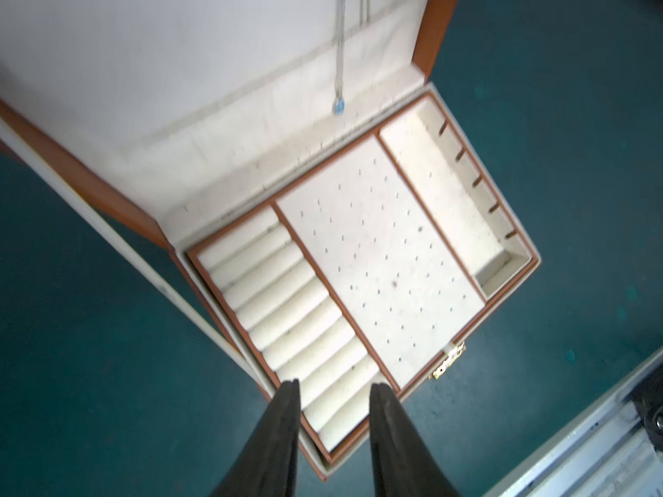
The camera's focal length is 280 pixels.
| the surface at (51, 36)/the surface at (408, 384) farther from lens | the surface at (408, 384) |
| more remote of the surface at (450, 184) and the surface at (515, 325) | the surface at (515, 325) |
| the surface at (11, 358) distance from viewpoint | 20 centimeters |
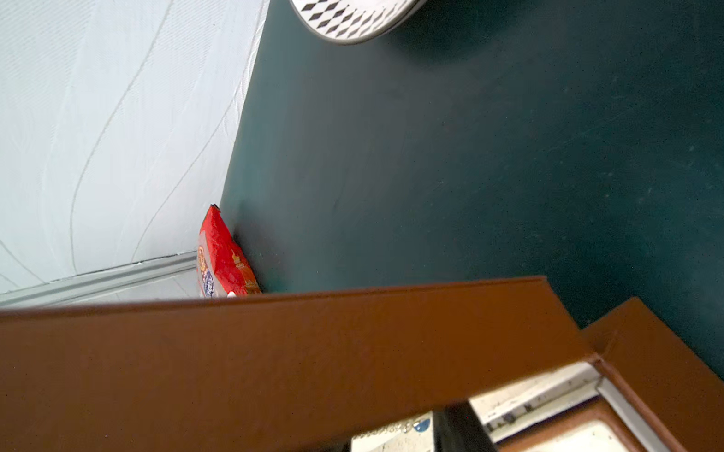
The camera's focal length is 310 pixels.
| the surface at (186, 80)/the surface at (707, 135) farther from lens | the surface at (186, 80) |
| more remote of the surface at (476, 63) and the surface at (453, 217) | the surface at (453, 217) |
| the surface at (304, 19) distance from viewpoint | 23 centimeters |
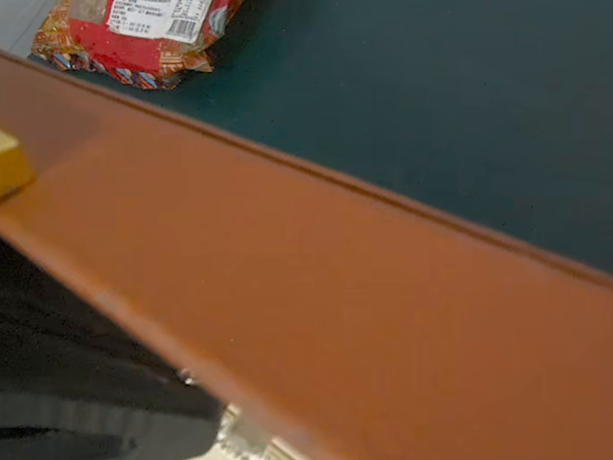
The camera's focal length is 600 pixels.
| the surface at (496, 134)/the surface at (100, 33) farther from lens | the surface at (100, 33) |
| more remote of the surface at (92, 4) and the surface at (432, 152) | the surface at (92, 4) |
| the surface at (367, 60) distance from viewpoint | 41 centimeters |
